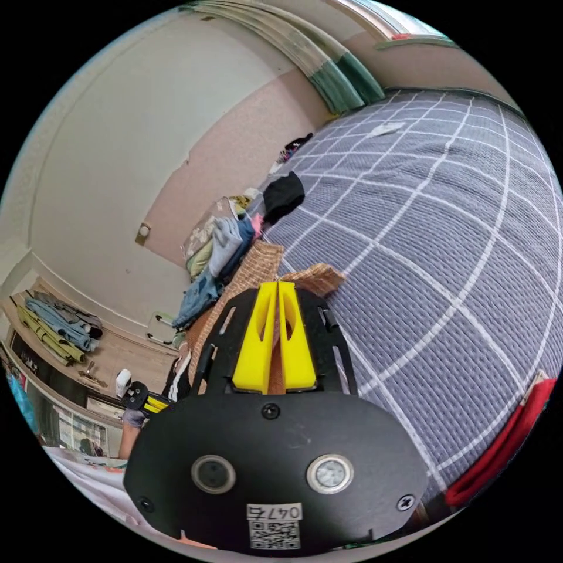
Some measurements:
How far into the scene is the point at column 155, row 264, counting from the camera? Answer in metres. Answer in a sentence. The range from the camera to the point at column 155, row 264 is 1.143 metres.
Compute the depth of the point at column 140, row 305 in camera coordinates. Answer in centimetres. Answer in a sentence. Relative to the camera, the point at column 140, row 305 sits at a depth of 126.1 centimetres.
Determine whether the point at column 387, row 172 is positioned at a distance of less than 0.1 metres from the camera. No.
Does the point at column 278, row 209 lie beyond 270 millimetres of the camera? Yes.
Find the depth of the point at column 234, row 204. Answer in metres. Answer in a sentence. The camera is separated from the point at column 234, row 204 by 0.927 metres.
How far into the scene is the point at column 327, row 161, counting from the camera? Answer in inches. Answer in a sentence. Along the camera's viewing axis, the point at column 327, row 161 is 22.4 inches out.
